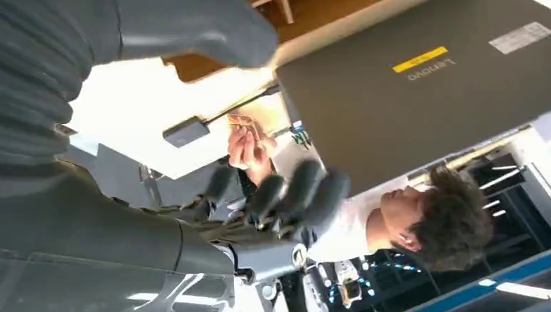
Is the spot at pixel (374, 67) at a shallower depth than the spot at pixel (397, 127)? No.
From where this photo was taken, how far away is the spot at pixel (548, 13), in centimetres? Reply in plain English. Maybe 40 cm.
Could you estimate how far the spot at pixel (487, 6) is from the camera, in centimetres? Reply in plain English. I'd say 44 cm.
Could you tell me how far apart the spot at pixel (548, 13) and the spot at pixel (374, 67) really are, in centimetres? Reply in plain English. Best guess: 23 cm.
From this vantage point, how far off is the spot at pixel (275, 284), in centimetres? Reply in plain English. 184 cm.
